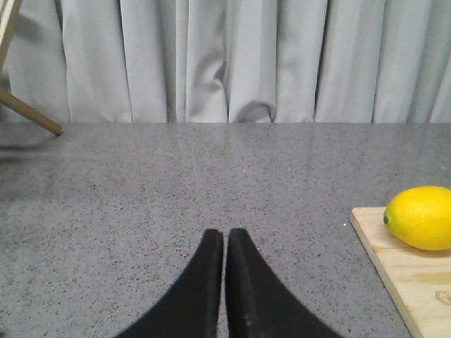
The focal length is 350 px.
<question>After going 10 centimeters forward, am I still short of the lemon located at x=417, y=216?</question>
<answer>Yes</answer>
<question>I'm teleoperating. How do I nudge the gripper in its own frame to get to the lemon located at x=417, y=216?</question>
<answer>Measured from the fingertips in the gripper's frame, the lemon located at x=417, y=216 lies 191 millimeters to the right, 106 millimeters down and 201 millimeters forward.</answer>
